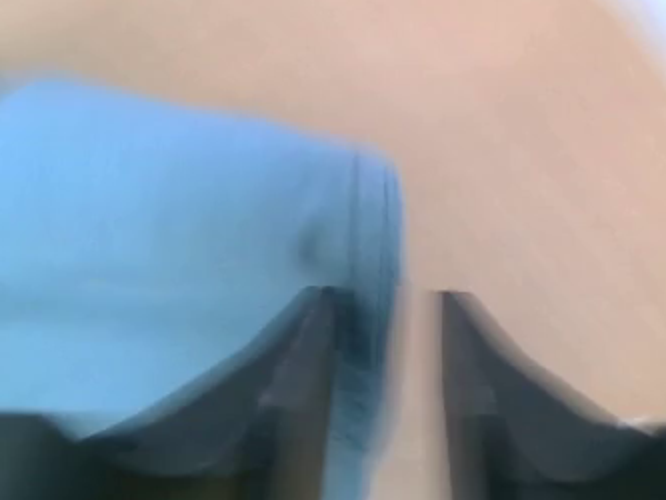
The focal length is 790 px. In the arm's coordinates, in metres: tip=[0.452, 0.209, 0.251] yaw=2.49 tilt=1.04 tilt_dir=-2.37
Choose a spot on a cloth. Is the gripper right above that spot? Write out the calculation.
Cloth: pixel (55, 245)
Spot straight below the gripper: (265, 319)
Offset right in the picture ~ -0.089 m
Offset up in the picture ~ 0.028 m
Picture right, in the arm's axes = (cos(yaw), sin(yaw)) = (cos(2.49), sin(2.49)) = (-0.795, 0.606)
Picture up, in the arm's axes = (-sin(yaw), cos(yaw)) = (-0.606, -0.795)
Move = offset right * picture right + offset up * picture up = -0.089 * (-0.795, 0.606) + 0.028 * (-0.606, -0.795) = (0.054, -0.076) m
Goal = tip + move = (0.452, 0.209) + (0.054, -0.076) = (0.506, 0.133) m
Distance to move = sqrt(0.054**2 + (-0.076)**2) = 0.093 m
Lined up (within 0.02 m)? 0.093 >= 0.02, so no
